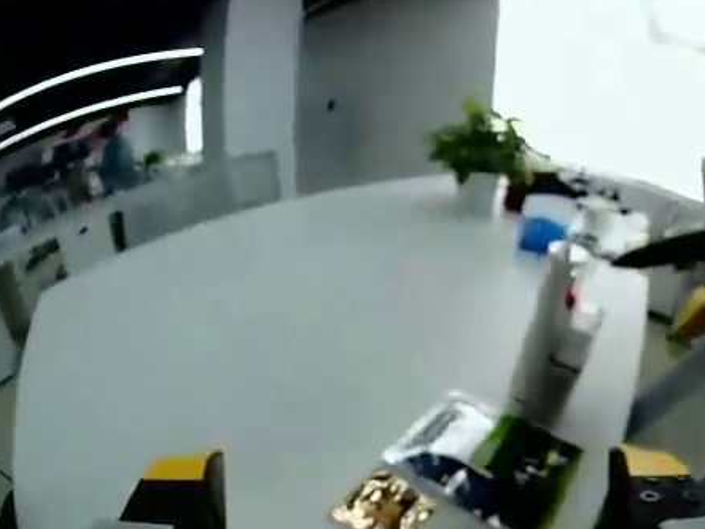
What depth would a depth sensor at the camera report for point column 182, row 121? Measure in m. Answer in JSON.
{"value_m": 4.55}
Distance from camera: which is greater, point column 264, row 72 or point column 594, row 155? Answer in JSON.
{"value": "point column 264, row 72"}
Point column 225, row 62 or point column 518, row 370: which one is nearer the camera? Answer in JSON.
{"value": "point column 518, row 370"}
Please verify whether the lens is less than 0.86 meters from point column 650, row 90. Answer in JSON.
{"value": false}
